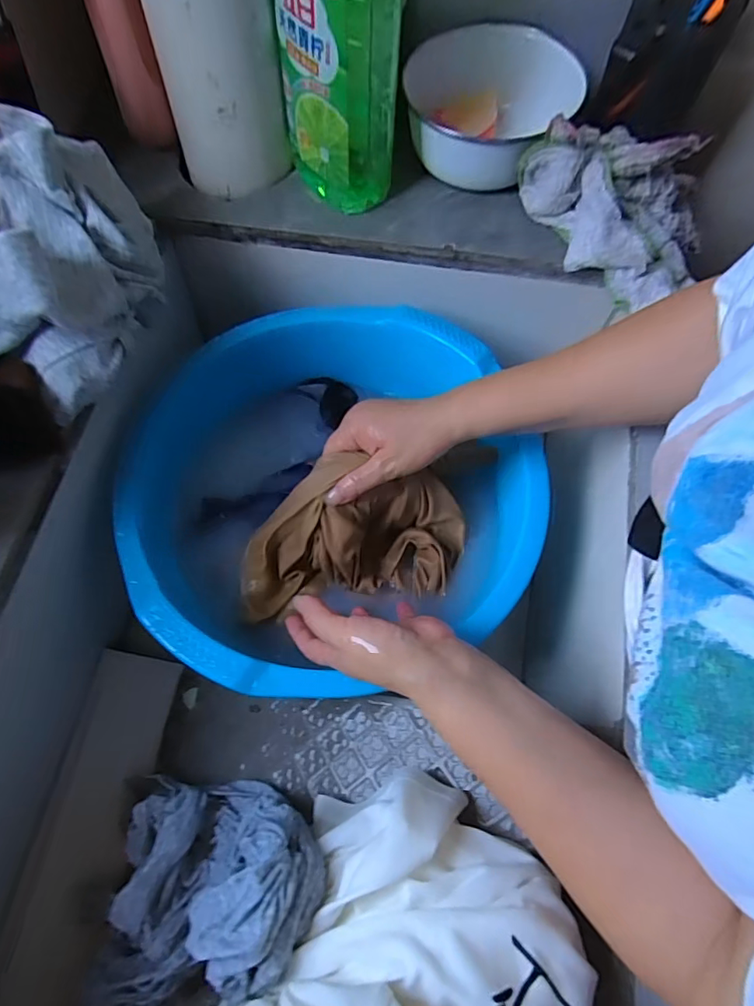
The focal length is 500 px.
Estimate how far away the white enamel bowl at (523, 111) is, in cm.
47.0
